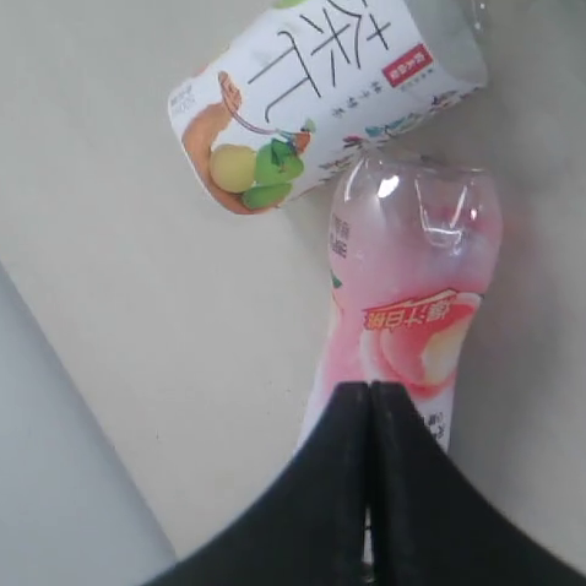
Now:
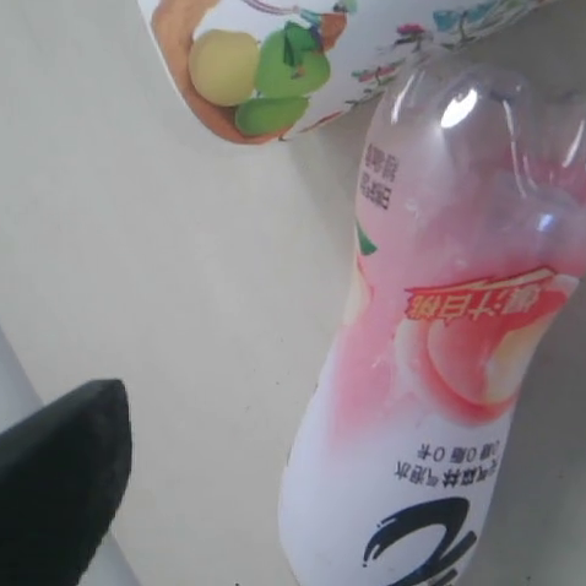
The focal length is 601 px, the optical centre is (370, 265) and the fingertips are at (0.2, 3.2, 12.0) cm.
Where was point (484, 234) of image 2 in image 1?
[407, 269]
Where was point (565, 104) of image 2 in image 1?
[454, 179]
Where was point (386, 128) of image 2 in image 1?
[342, 203]
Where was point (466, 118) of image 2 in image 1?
[394, 190]
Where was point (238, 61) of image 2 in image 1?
[242, 164]
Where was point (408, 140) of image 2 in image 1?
[356, 210]
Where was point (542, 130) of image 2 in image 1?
[438, 198]
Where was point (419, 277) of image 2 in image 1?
[370, 301]
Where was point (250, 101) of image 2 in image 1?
[252, 188]
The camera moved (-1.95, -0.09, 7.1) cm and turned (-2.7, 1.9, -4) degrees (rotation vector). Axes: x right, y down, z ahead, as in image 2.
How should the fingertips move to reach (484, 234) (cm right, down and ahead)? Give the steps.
Same point in image 1: (407, 269)
Lens distortion: small
Corrected for the turn = (407, 269) rotated by (2.7, -1.9, 4) degrees = (388, 243)
Shift in x = 388 - 484 = -96 px
Pixels from centre = 388 - 370 = 18 px
Depth = (focal length * move right - pixels from centre * move ahead) / shift = (601 * (-1.95) - 18 * 7.1) / (-96) = (-1171.95 - 127.8) / (-96) = -1299.75 / (-96) = 13.5 cm
Right of the camera = (x - centre x) * depth / focal length = (484 - 370) * 13.5 / 601 = 2.6 cm
Down from the camera = (y - centre y) * depth / focal length = (234 - 265) * 13.5 / 601 = -0.7 cm
Offset = (right, down, depth) - fingertips = (2.6, -0.7, 13.5) - (0.2, 3.2, 12.0) = (2.4, -3.9, 1.5) cm
Is that point where the fingertips would close? no
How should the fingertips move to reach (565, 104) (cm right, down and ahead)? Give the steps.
Same point in image 1: (454, 179)
Lens distortion: small
Corrected for the turn = (454, 179) rotated by (2.7, -1.9, 4) degrees = (441, 156)
Shift in x = 441 - 565 = -124 px
Pixels from centre = 441 - 370 = 71 px
Depth = (focal length * move right - pixels from centre * move ahead) / shift = (601 * (-1.95) - 71 * 7.1) / (-124) = (-1171.95 - 504.1) / (-124) = -1676.05 / (-124) = 13.5 cm
Right of the camera = (x - centre x) * depth / focal length = (565 - 370) * 13.5 / 601 = 4.4 cm
Down from the camera = (y - centre y) * depth / focal length = (104 - 265) * 13.5 / 601 = -3.6 cm
Offset = (right, down, depth) - fingertips = (4.4, -3.6, 13.5) - (0.2, 3.2, 12.0) = (4.2, -6.8, 1.5) cm
Is that point where the fingertips would close? no
